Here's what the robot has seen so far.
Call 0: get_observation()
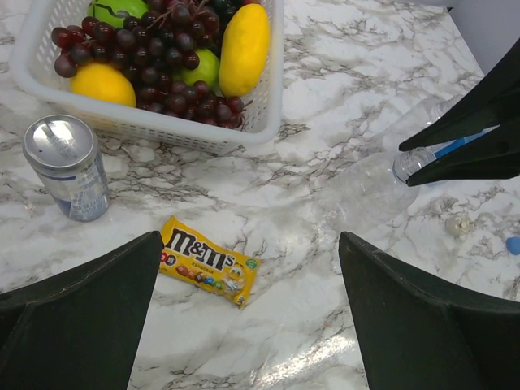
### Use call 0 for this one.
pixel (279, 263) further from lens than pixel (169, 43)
yes

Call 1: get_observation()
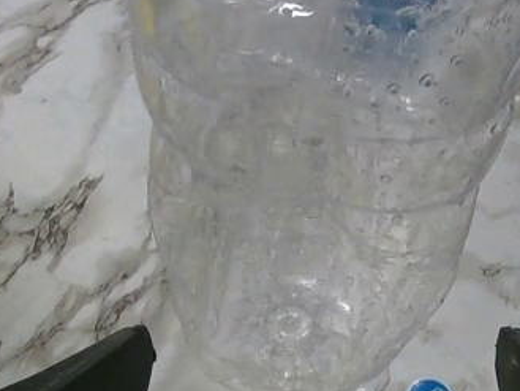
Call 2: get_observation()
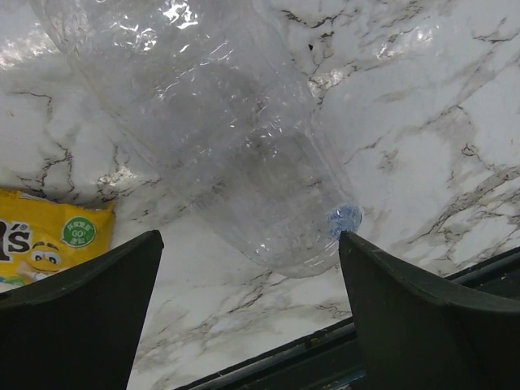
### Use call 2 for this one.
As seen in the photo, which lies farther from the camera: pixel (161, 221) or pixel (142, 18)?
pixel (161, 221)

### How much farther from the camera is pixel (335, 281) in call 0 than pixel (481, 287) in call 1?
2.4 inches

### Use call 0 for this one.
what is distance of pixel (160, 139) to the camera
about 15.7 inches

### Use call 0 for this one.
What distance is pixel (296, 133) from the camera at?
about 19.7 inches

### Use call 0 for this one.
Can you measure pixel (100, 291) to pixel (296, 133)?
about 17.2 inches

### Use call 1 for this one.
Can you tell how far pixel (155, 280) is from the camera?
about 15.2 inches

